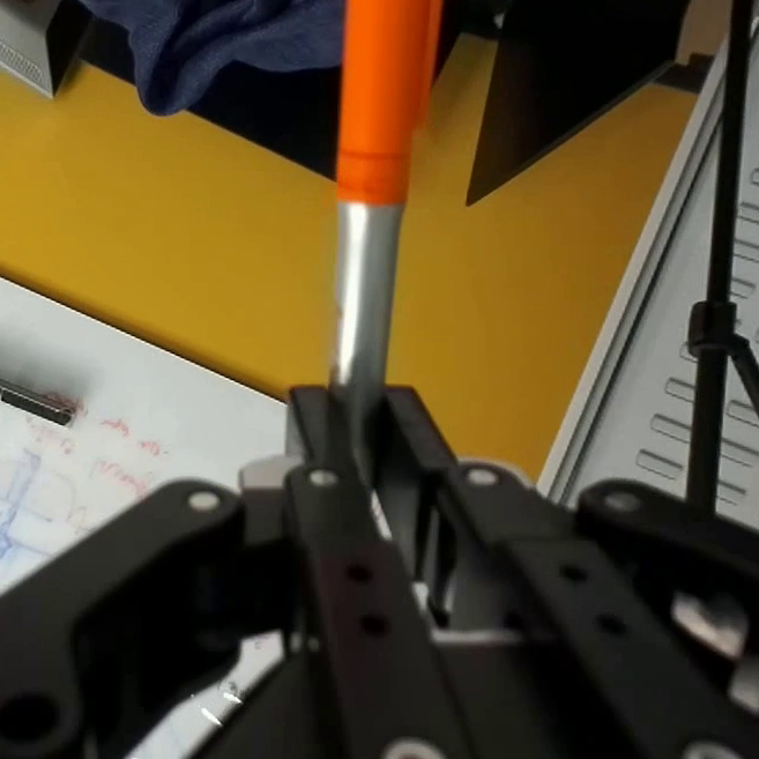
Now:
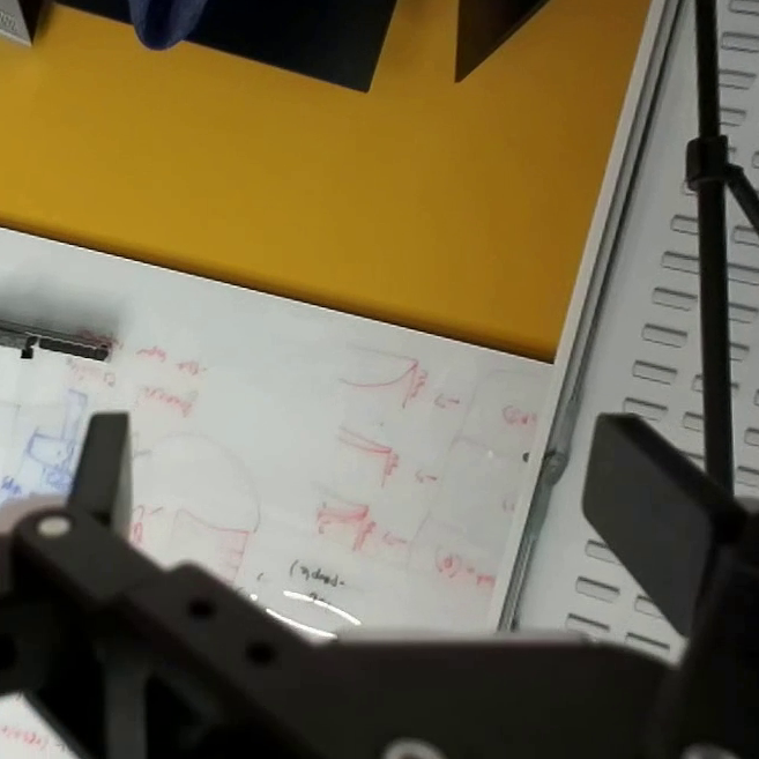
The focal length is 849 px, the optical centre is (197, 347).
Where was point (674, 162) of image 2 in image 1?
[675, 324]
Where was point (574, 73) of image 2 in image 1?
[586, 218]
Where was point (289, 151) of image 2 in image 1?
[290, 246]
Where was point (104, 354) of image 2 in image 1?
[66, 418]
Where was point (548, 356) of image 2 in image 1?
hidden
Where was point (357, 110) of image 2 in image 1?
hidden
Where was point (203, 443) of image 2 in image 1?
hidden
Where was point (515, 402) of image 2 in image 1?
hidden
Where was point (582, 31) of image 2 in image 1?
[600, 179]
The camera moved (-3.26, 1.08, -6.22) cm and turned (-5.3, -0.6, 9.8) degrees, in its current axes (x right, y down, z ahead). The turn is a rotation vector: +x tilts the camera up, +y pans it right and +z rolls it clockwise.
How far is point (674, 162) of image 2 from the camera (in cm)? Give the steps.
Match in image 1: (675, 324)
Lens distortion: small
With the camera's turn undone = (675, 324) rotated by (5.3, 0.6, -9.8) degrees = (674, 161)
Disparity in y = 161 - 162 = -1 px, too small to triangulate
Depth by eye ≈ 115.2 cm
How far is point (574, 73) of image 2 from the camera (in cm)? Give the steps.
Match in image 1: (586, 218)
Lens distortion: small
With the camera's turn undone = (586, 218) rotated by (5.3, 0.6, -9.8) degrees = (570, 68)
Disparity in y = 68 - 73 = -5 px, too small to triangulate
Depth by eye ≈ 150.6 cm
